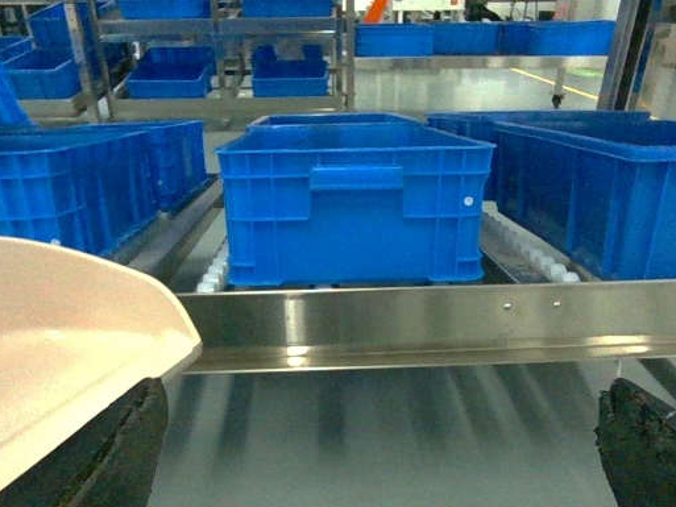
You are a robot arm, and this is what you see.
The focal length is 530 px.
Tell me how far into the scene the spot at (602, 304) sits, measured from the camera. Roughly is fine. 24in.
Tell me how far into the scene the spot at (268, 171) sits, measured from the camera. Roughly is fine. 23in.
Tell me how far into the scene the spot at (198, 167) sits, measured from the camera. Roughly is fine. 52in.
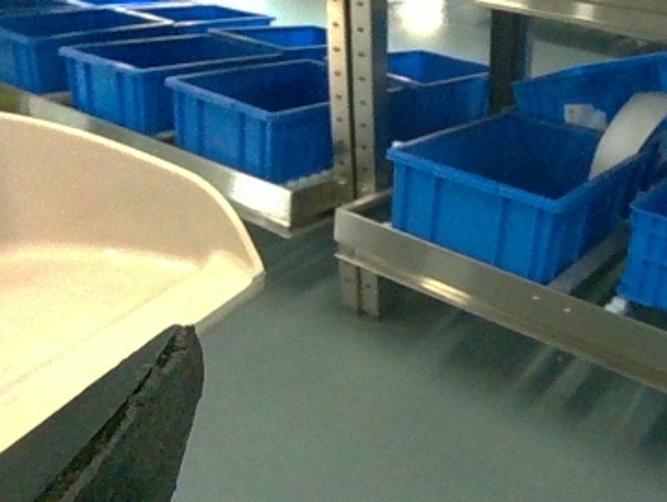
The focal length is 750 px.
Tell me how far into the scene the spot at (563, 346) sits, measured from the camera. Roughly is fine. 47in.
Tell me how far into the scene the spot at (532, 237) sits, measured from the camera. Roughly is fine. 48in.
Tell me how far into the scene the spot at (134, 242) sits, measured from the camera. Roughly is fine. 11in.
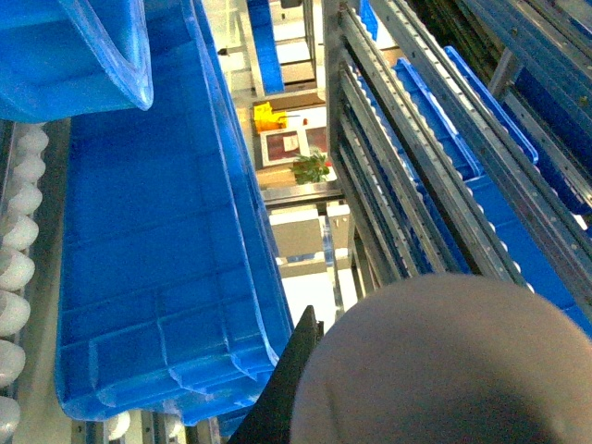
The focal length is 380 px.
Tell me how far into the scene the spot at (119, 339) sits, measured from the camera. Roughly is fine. 11in.
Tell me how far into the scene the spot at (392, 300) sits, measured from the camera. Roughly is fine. 3in.
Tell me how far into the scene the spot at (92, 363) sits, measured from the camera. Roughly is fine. 11in.
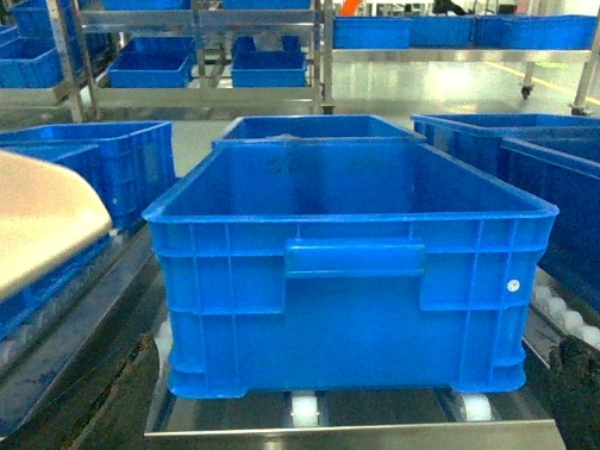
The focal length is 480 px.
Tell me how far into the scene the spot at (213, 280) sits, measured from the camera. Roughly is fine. 14in.
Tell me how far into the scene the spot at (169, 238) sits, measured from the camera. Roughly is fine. 14in.
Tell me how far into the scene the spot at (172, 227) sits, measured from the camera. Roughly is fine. 14in.
